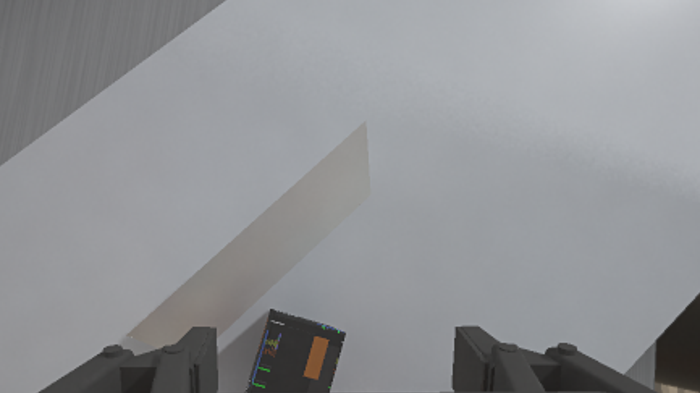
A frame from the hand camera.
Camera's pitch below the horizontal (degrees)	75
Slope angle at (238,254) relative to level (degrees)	69
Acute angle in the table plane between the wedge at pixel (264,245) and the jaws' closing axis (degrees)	43
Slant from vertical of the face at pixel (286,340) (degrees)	90
